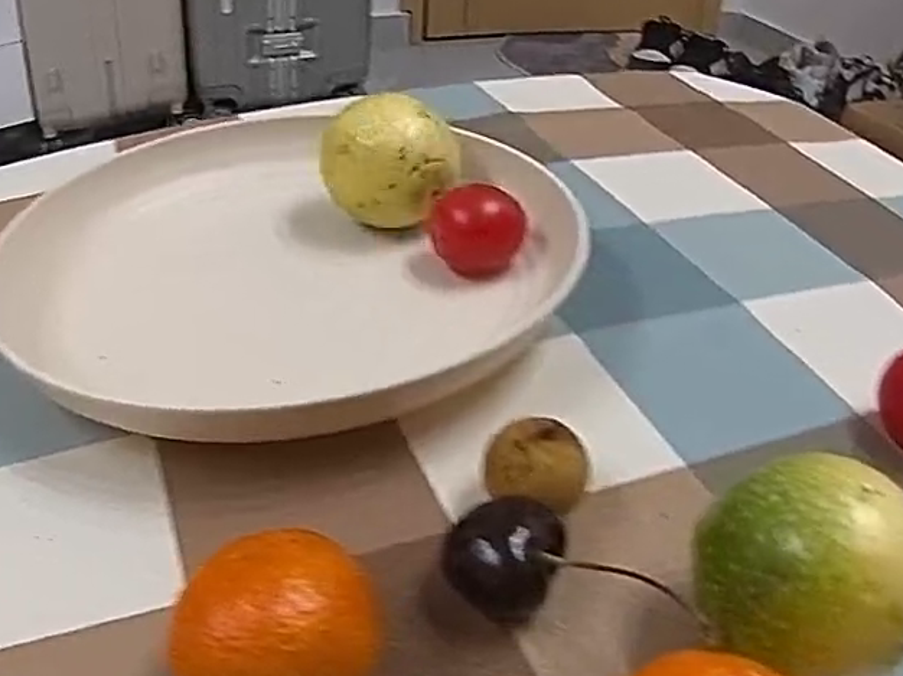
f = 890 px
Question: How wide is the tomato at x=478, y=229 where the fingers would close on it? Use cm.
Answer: approximately 3.9 centimetres

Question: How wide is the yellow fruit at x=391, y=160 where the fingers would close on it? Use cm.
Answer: approximately 5.7 centimetres

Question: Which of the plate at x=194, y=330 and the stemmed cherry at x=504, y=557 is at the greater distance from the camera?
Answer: the plate

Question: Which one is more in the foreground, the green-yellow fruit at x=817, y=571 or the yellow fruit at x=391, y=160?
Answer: the green-yellow fruit

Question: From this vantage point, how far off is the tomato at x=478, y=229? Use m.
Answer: approximately 0.333 metres

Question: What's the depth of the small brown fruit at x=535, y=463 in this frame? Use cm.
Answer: approximately 23.9 centimetres

